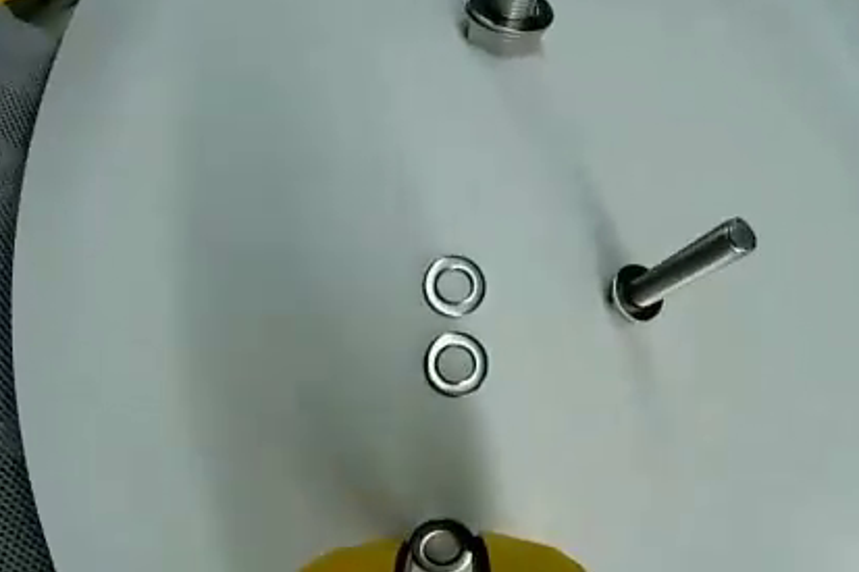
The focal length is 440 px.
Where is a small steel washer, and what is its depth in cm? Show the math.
Location: (448, 265)
Edge pixels: (454, 256), (454, 317)
Size in the image = 317 - 256 = 61 px
Physical size ≈ 2.0 cm
Depth = focal length · physical size / size in the image = 440 · 2.0 / 61 = 14.4 cm
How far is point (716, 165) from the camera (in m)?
0.153
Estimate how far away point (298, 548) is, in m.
0.124
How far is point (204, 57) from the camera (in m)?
0.152
